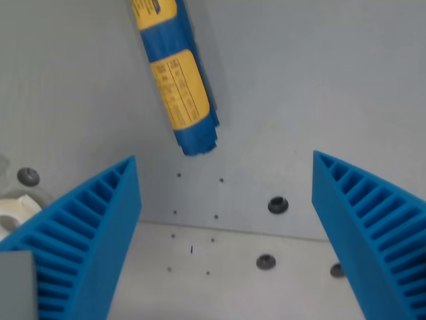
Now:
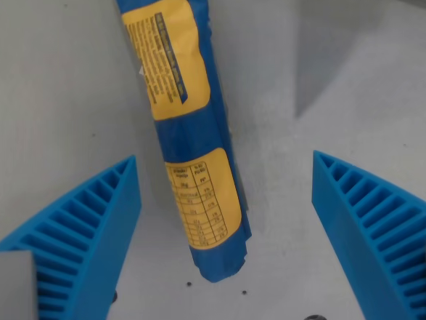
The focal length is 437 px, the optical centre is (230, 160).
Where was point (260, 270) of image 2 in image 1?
[232, 160]
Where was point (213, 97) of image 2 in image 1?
[179, 13]
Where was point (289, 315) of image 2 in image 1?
[258, 197]
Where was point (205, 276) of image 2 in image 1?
[186, 153]
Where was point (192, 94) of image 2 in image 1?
[163, 7]
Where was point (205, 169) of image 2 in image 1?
[178, 65]
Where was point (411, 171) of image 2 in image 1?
[334, 68]
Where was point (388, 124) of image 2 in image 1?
[312, 31]
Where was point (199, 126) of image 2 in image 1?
[170, 32]
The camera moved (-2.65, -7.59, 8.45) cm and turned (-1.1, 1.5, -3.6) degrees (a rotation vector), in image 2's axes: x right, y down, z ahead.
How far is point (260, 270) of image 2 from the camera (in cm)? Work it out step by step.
Match in image 1: (232, 160)
Lens distortion: small
With the camera's turn undone = (232, 160) rotated by (1.1, -1.5, 3.6) degrees = (221, 151)
Parallax in y = 151 − 270 = -119 px
Pixels from centre = 151 − 160 = -9 px
Depth = (focal length × move down − pixels from centre × move ahead) / parallax = (437 × (-7.59) − (-9) × 8.45) / (-119) = (-3316.83 − (-76.05)) / (-119) = -3240.78 / (-119) = 27.2 cm
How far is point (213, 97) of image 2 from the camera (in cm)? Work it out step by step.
Match in image 1: (179, 13)
Lens distortion: small
With the camera's turn undone = (179, 13) rotated by (1.1, -1.5, 3.6) degrees = (177, 0)
Parallax in y = 0 − 97 = -97 px
Pixels from centre = 0 − 160 = -160 px
Depth = (focal length × move down − pixels from centre × move ahead) / parallax = (437 × (-7.59) − (-160) × 8.45) / (-97) = (-3316.83 − (-1352)) / (-97) = -1964.83 / (-97) = 20.3 cm
